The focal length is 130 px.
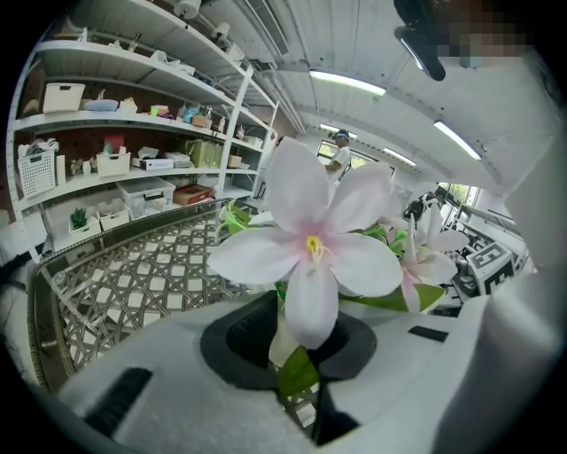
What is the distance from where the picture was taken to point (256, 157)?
7.997 ft

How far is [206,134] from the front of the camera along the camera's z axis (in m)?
1.128

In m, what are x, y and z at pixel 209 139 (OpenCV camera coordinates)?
(-0.950, -1.104, 1.398)

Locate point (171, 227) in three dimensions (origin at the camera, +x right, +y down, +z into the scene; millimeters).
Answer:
(-270, 3, 265)

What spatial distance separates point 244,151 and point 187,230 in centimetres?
272.7

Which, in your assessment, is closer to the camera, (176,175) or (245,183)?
(176,175)

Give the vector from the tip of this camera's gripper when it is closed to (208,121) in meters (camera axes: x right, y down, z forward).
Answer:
(-0.783, -1.126, 0.947)

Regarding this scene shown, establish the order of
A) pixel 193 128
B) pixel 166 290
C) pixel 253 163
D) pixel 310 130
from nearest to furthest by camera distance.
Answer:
1. pixel 166 290
2. pixel 193 128
3. pixel 253 163
4. pixel 310 130

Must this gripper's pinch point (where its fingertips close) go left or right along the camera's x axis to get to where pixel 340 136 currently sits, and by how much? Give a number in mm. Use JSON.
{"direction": "right", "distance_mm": 718}

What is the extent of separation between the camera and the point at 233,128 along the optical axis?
1.403 metres

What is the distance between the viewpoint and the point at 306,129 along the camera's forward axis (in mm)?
4630

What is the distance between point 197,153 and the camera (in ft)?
3.882

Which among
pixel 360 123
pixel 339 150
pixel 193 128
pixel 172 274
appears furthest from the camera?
pixel 360 123

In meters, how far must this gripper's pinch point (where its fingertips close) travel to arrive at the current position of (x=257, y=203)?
2.709

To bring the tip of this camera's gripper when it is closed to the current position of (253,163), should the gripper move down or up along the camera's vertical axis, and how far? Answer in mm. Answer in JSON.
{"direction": "up", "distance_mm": 1307}

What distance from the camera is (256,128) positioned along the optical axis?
2.243 m

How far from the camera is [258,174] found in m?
2.571

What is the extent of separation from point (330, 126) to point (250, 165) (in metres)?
3.150

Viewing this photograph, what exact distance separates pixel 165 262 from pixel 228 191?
2.359 meters

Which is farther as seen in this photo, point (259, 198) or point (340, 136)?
point (259, 198)

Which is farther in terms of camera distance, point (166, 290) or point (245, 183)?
point (245, 183)

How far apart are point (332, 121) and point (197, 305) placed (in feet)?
16.379

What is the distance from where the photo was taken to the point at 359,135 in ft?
11.940

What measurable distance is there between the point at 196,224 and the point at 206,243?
0.083 meters

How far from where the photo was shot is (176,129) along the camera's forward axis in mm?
882

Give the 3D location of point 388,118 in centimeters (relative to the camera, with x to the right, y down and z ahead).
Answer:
(252.5, -261.7, 220.2)

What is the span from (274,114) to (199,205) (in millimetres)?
2600
